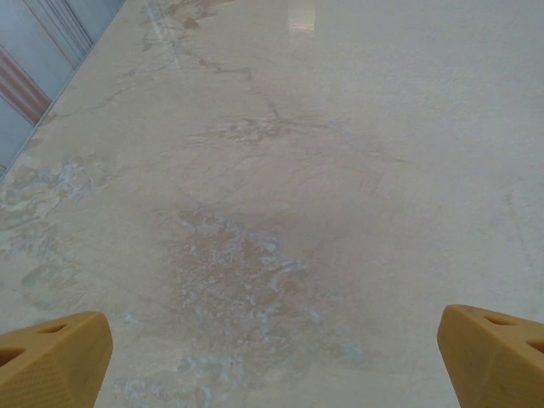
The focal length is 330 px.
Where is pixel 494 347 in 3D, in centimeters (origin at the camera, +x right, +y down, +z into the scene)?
(5.0, 3.2, 7.2)

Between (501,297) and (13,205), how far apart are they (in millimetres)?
333

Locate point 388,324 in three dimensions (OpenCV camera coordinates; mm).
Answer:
(66, 68, 183)

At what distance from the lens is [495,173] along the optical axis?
0.220 m

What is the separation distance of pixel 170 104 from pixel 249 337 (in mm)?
199

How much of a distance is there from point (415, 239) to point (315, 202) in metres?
0.066

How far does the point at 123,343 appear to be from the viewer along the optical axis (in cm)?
19.2

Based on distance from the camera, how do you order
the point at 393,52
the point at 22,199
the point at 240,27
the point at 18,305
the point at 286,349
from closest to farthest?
the point at 286,349
the point at 18,305
the point at 22,199
the point at 393,52
the point at 240,27

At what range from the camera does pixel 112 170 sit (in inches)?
9.98

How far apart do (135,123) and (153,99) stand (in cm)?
2.9

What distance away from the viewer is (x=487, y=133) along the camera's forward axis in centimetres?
23.7

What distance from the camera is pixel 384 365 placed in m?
0.173

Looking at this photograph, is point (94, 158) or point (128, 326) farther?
point (94, 158)

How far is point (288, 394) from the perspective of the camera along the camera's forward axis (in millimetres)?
171

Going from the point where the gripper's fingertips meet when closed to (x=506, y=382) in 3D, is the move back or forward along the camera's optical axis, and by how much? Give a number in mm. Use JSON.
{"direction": "back", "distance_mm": 25}

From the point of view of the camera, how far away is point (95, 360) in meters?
0.088

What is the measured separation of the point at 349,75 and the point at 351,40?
0.046m

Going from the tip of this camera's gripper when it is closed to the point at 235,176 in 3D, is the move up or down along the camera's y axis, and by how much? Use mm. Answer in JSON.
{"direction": "up", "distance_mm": 53}

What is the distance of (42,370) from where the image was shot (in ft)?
0.224

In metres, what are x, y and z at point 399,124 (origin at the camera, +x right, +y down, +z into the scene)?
(0.099, -0.058, 0.248)

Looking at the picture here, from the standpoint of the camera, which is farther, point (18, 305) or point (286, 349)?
point (18, 305)

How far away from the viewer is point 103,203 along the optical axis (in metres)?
0.240

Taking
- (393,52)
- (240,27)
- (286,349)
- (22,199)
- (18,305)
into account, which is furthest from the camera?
(240,27)

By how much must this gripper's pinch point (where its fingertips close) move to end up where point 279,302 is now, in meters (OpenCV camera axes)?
(0.005, 0.025, 0.101)

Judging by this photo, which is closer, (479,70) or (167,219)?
(167,219)

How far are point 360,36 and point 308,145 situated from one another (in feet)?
0.435

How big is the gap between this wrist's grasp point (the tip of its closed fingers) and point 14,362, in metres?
0.059
